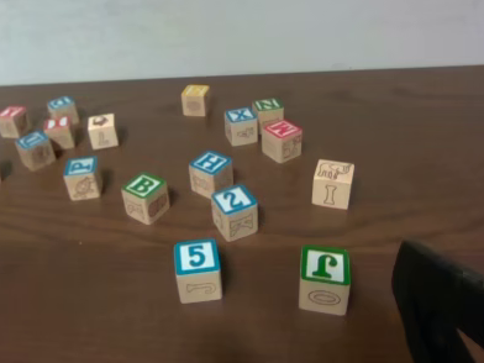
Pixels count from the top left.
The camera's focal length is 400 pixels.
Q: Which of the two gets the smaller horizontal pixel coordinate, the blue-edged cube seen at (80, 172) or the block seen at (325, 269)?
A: the blue-edged cube
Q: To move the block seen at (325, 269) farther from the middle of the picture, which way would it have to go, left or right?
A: right
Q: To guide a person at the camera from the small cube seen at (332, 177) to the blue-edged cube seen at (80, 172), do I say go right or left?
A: left
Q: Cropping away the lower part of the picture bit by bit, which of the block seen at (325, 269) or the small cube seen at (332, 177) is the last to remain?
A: the small cube
